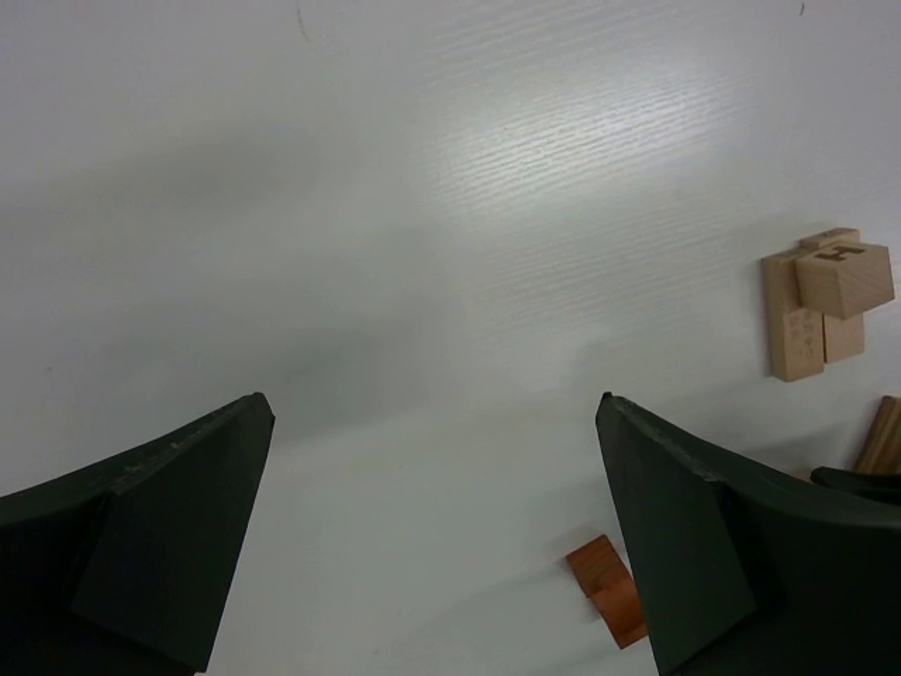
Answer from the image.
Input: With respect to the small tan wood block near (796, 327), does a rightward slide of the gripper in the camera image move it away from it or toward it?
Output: toward it
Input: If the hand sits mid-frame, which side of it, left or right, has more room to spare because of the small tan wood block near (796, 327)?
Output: left
